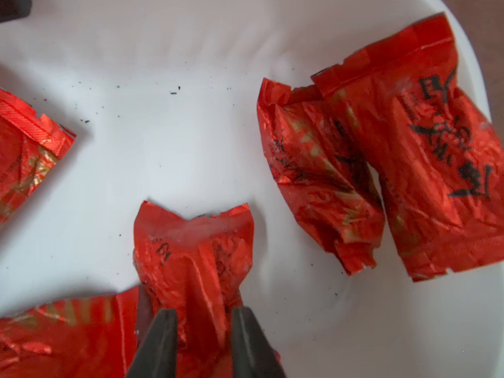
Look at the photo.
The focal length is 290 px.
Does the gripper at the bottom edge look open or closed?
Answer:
Its two dark fingers have a gap between them, so it looks at least partly open.
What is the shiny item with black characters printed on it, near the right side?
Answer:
It is a small, crinkled red foil packet.
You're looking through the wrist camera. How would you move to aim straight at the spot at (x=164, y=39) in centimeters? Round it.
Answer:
2 centimeters to the left; 8 centimeters up
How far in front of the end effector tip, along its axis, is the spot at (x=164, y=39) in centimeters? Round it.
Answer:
7 centimeters
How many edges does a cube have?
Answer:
Twelve edges.
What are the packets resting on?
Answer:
They are resting in a smooth white container with a rounded edge.
